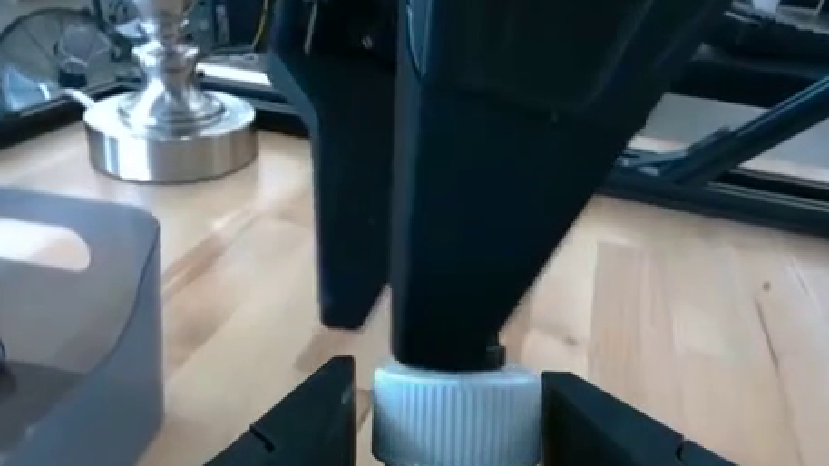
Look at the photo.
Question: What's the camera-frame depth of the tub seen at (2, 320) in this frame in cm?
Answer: 24.8 centimeters.

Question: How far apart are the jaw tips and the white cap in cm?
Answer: 2.5 centimeters from the fingertips.

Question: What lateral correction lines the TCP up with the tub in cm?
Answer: Probably 18.1 centimeters left.

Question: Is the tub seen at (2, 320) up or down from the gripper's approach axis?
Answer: You'd move down.

